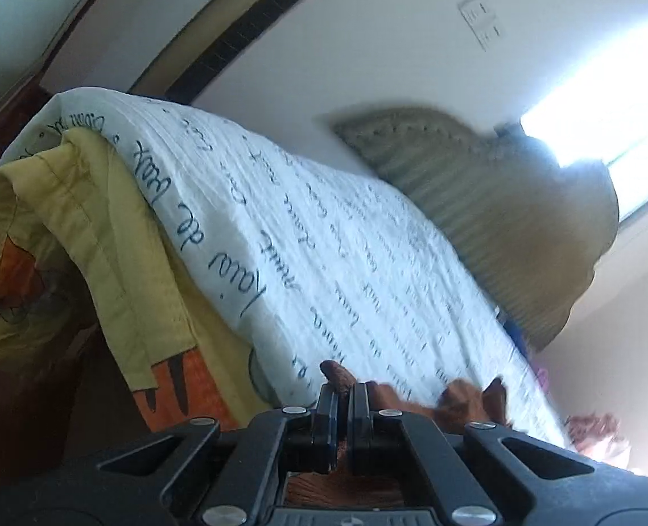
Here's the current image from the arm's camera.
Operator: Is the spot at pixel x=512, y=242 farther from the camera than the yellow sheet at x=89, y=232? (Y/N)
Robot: Y.
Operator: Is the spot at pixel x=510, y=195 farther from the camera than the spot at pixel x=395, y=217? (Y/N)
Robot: Y.
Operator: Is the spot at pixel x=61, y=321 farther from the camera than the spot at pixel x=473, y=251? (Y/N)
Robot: N.
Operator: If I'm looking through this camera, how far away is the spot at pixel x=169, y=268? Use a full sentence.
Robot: The spot at pixel x=169, y=268 is at a depth of 234 millimeters.
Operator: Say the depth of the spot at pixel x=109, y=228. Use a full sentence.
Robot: The distance from the camera to the spot at pixel x=109, y=228 is 246 millimeters.
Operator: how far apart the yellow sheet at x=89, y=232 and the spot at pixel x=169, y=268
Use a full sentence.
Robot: Measured point to point, the yellow sheet at x=89, y=232 and the spot at pixel x=169, y=268 are 76 millimeters apart.
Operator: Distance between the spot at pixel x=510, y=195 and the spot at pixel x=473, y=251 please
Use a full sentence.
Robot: Measured point to point, the spot at pixel x=510, y=195 and the spot at pixel x=473, y=251 are 289 millimeters apart.
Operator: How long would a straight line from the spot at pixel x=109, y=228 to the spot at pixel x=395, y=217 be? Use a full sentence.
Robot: The vector from the spot at pixel x=109, y=228 to the spot at pixel x=395, y=217 has a length of 644 millimeters.
